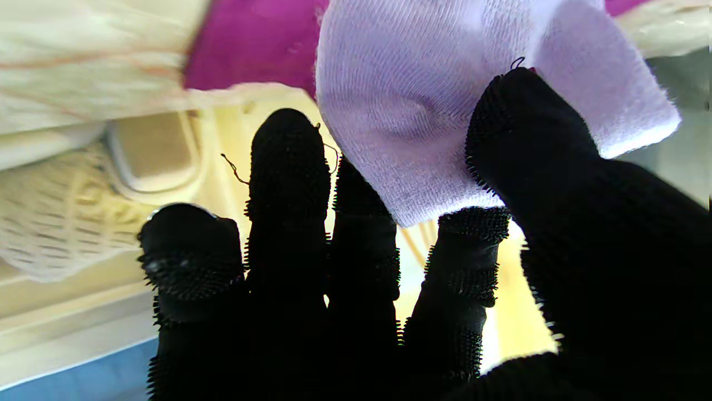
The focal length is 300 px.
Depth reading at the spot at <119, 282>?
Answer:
15.3 in
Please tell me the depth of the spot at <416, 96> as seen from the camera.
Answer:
3.6 in
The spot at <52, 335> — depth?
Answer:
14.1 in
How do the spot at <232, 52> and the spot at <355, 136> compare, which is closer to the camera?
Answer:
The spot at <355, 136>
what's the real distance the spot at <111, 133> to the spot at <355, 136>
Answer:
19.0 in
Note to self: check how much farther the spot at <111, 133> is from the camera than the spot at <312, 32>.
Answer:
7.0 in
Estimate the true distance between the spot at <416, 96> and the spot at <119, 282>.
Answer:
18.0 in
